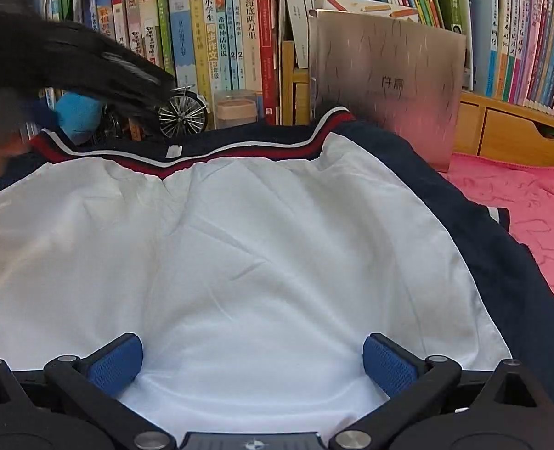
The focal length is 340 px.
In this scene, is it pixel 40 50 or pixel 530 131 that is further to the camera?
pixel 530 131

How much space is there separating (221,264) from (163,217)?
0.069 metres

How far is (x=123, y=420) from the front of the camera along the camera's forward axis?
56 mm

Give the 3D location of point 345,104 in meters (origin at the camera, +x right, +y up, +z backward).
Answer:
(0.070, 0.123, -0.331)

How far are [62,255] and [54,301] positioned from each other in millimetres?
36

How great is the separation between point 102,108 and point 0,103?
0.288 meters

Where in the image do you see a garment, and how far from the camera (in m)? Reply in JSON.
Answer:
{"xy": [201, 263], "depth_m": 0.170}

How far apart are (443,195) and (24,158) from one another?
349 millimetres

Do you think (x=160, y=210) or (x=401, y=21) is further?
(x=401, y=21)

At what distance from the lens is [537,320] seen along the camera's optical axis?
0.125 metres

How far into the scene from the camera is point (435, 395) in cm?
6.8

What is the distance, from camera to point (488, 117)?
0.360 meters

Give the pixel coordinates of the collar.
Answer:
(197,155)

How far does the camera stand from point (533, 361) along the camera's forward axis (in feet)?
0.373

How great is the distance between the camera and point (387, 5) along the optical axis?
12.55 inches

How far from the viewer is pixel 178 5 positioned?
1.185 ft

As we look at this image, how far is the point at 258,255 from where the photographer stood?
0.174m

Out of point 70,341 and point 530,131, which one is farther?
point 530,131

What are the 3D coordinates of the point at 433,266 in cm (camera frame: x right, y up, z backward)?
(7.3, -1.8, -15.0)
